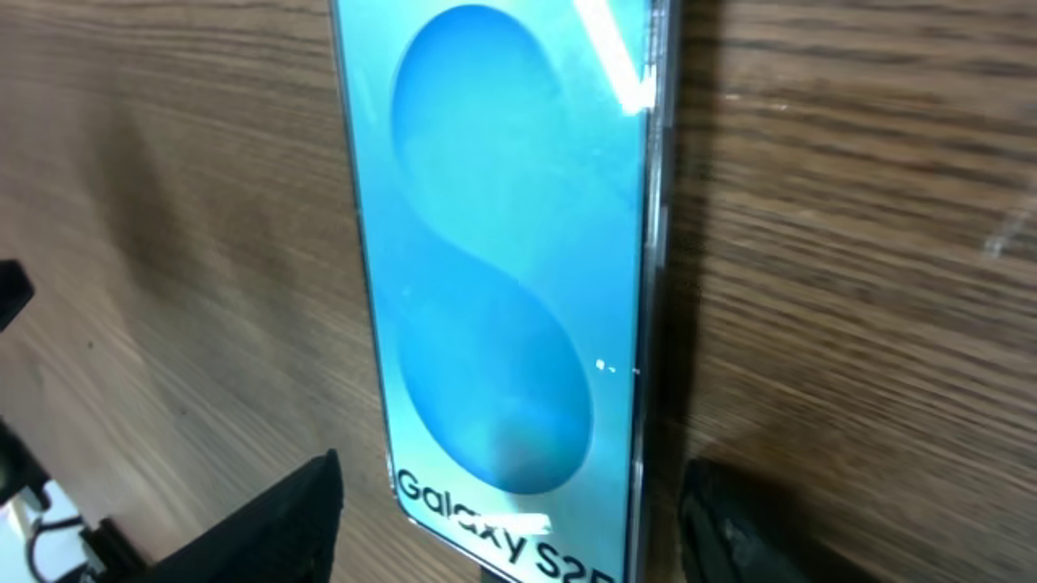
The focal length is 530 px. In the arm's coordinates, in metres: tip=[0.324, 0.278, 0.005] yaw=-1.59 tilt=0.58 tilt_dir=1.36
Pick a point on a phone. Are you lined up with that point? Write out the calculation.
Phone: at (509, 91)
Spot straight below the gripper: (542, 453)
Gap right in the image ≈ -0.006 m
Gap up in the image ≈ 0.066 m
Image right, in the arm's axes = (cos(yaw), sin(yaw)) = (cos(-1.59), sin(-1.59)) = (-0.019, -1.000)
Image up, in the arm's axes = (-sin(yaw), cos(yaw)) = (1.000, -0.019)
Move = gap right · image right + gap up · image up = -0.006 · (-0.019, -1.000) + 0.066 · (1.000, -0.019) = (0.066, 0.005) m
New position = tip + move = (0.324, 0.278) + (0.066, 0.005) = (0.390, 0.283) m
Distance to move = √(0.066² + 0.005²) = 0.066 m
Lined up (within 0.02 m)? 0.066 ≥ 0.02, so no
